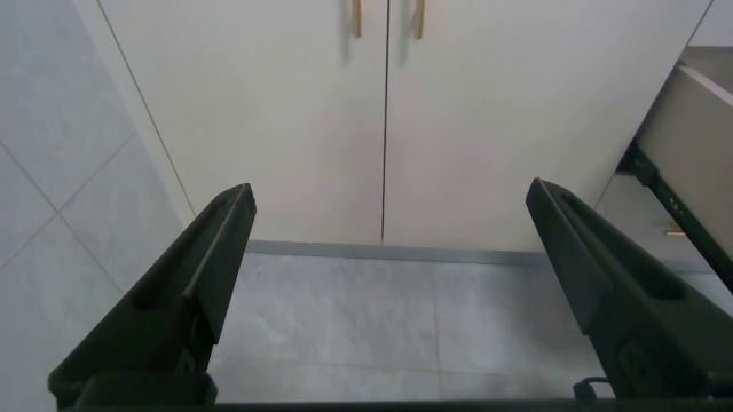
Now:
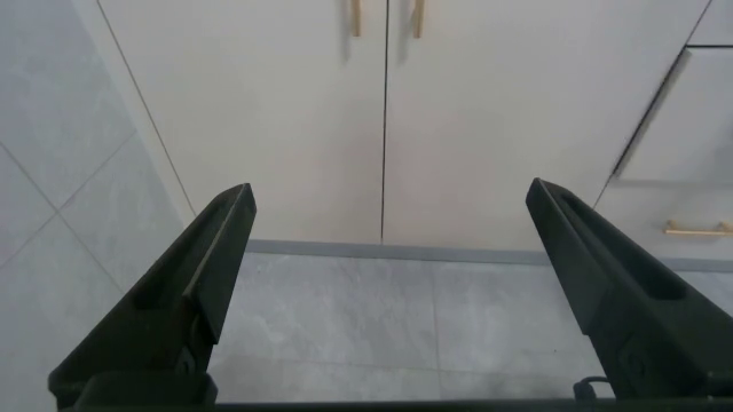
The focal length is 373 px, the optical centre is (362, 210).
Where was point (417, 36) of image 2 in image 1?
[418, 37]
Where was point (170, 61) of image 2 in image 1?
[170, 61]
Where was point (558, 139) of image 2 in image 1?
[559, 140]
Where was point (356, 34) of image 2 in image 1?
[357, 35]
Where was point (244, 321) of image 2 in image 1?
[244, 321]
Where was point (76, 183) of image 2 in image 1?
[76, 184]
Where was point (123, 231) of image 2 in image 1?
[123, 232]
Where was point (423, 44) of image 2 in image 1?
[424, 45]
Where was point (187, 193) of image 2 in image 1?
[187, 195]
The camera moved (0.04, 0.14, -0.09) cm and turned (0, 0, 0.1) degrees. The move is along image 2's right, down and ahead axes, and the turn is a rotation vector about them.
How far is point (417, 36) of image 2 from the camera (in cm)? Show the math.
Match in image 1: (418, 37)
Lens distortion: small
Corrected for the turn = (418, 37) rotated by (0, 0, -0.1) degrees = (418, 37)
Shift in x = 418 - 417 = 1 px, too small to triangulate
Depth ≈ 49.2 cm
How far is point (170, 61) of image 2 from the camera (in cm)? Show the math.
Match in image 1: (170, 61)
Lens distortion: small
Corrected for the turn = (170, 61) rotated by (0, 0, -0.1) degrees = (170, 61)
Shift in x = 170 - 170 = 0 px, too small to triangulate
Depth ≈ 54.7 cm
